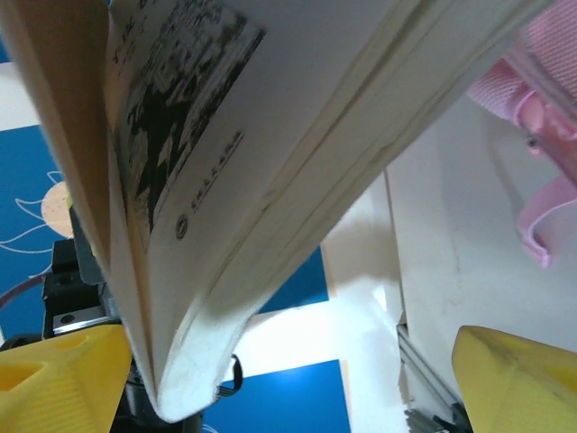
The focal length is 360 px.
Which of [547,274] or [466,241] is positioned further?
[466,241]

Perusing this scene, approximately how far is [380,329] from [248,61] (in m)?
0.702

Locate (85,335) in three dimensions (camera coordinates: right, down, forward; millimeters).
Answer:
(-49, 29, 85)

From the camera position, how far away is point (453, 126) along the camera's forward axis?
37.6 centimetres

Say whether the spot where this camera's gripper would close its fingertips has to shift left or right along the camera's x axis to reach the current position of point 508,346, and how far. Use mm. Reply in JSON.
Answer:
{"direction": "right", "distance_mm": 48}

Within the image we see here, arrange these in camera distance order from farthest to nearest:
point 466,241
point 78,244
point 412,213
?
point 412,213, point 466,241, point 78,244

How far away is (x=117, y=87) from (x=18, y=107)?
625 millimetres

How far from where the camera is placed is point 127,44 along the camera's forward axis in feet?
0.457

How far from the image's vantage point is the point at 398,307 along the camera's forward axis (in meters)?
0.693

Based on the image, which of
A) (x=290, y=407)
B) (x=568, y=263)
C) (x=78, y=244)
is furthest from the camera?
(x=290, y=407)

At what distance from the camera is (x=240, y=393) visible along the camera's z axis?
67.7cm

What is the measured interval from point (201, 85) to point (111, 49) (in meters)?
0.093

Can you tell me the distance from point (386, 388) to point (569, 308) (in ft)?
1.770

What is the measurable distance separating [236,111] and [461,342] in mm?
79

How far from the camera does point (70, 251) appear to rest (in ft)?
0.638

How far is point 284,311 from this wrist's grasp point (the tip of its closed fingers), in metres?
0.600

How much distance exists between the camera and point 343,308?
68.5 cm

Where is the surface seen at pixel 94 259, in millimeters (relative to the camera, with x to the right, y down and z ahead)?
(-86, 19, 157)

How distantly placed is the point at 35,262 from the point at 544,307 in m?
0.752

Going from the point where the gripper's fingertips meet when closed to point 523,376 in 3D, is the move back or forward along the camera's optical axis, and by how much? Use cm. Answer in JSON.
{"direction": "back", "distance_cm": 2.6}

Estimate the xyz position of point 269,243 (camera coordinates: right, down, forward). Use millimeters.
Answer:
(-3, 5, 65)

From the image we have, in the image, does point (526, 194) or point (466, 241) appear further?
point (466, 241)

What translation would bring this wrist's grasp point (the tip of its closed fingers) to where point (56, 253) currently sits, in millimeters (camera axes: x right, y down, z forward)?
(-130, -13, 102)

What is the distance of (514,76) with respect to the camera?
0.231 meters

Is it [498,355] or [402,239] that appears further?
[402,239]

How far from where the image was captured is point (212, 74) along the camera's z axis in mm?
86

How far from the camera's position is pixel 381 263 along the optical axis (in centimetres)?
67.6
